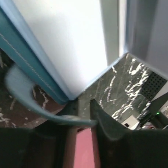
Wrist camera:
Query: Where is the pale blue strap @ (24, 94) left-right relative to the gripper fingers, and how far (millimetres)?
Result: 35 mm to the left
